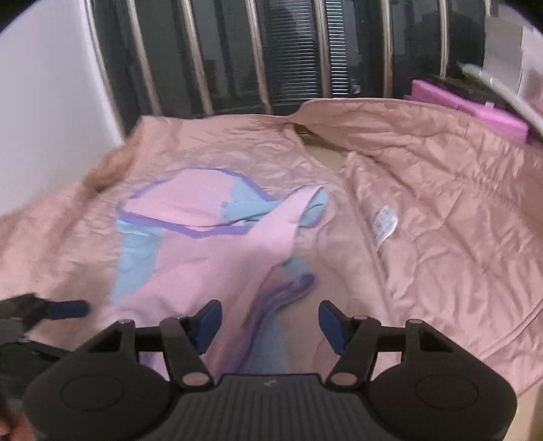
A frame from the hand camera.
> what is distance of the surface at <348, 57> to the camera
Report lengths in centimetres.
44.9 cm
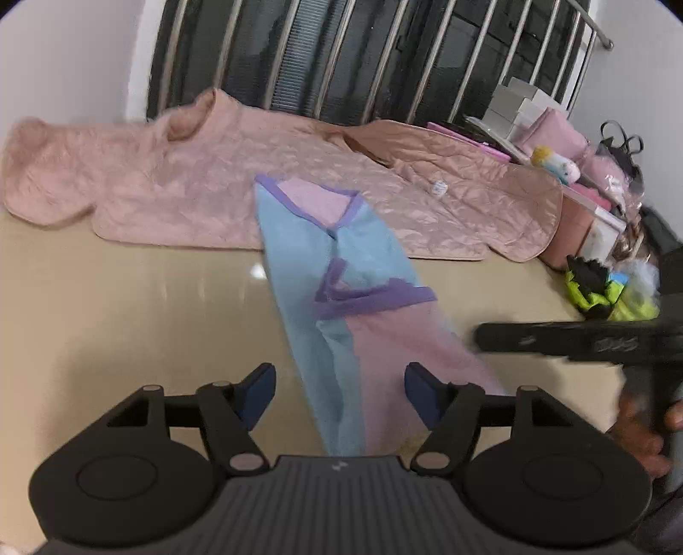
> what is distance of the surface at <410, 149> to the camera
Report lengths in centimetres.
66.9 cm
